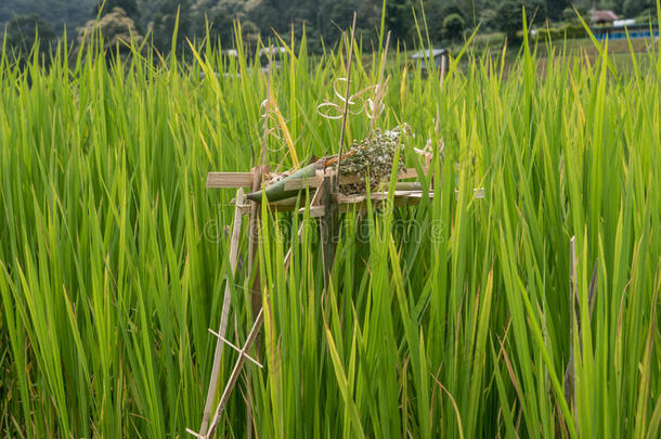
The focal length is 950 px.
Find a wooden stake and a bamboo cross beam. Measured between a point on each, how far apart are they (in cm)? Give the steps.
Wooden stake: pixel (223, 310), depth ≈ 247.4 cm
Bamboo cross beam: pixel (229, 180), depth ≈ 257.2 cm
Gap across the image ≈ 34.4 cm
Depth gap = 257.2 - 247.4 = 9.8 cm
Straight-line distance = √(gap across the image² + depth gap²) = √(34.4² + 9.8²) = 35.8 cm
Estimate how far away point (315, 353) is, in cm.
246.5
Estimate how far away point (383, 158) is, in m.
2.506
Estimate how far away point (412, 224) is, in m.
2.830
